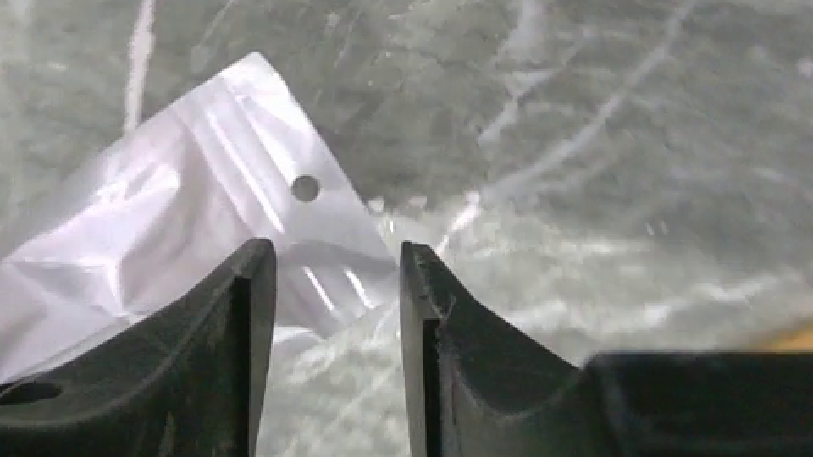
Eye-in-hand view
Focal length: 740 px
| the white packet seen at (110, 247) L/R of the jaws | left |
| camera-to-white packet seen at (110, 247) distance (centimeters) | 15.2 |
